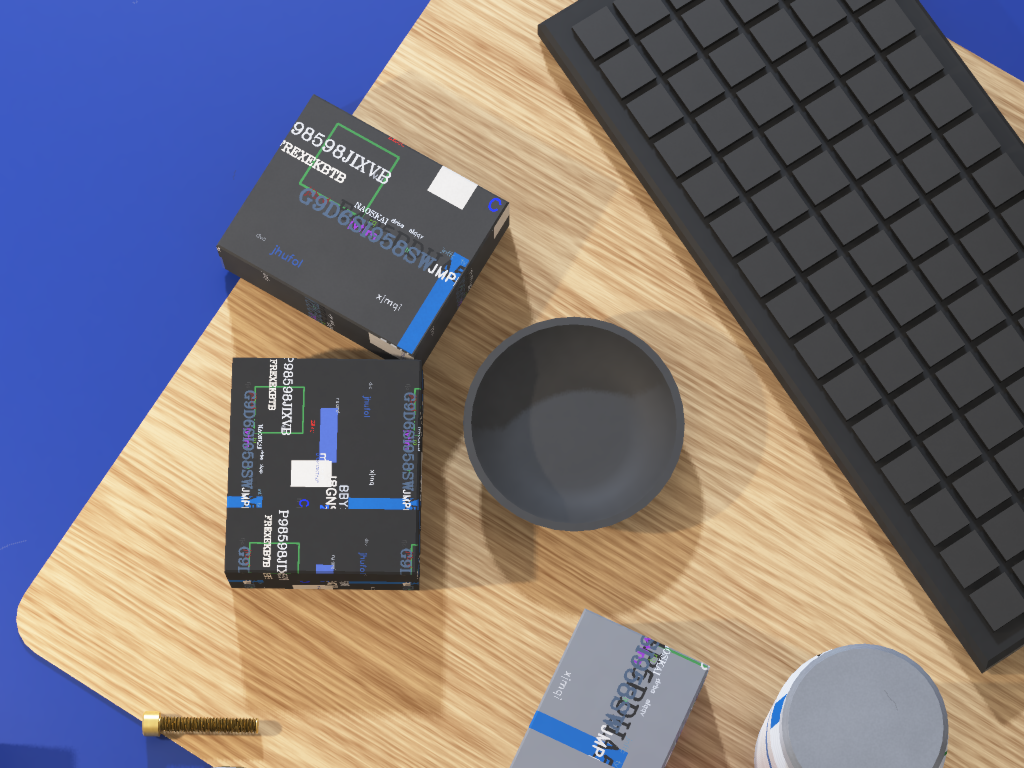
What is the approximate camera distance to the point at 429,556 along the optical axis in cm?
113.0

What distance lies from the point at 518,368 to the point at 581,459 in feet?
0.137

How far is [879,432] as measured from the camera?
112.5cm

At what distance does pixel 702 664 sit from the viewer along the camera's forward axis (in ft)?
3.556

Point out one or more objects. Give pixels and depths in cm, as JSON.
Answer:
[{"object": "box", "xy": [325, 474], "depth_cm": 110.6}]

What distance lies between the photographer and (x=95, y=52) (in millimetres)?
1184

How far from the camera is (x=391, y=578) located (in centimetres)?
110.4

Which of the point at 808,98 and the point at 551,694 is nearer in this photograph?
the point at 551,694

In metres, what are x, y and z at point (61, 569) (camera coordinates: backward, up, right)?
(-1.128, -0.069, -0.168)

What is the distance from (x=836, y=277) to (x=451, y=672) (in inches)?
8.17

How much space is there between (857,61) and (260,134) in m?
0.233

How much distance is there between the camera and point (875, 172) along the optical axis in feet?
3.787

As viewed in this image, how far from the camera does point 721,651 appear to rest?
1120 millimetres

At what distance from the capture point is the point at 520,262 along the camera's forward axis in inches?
45.66

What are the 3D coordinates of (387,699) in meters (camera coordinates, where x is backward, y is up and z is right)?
(-1.116, -0.117, -0.046)

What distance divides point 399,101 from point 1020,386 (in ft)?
0.864
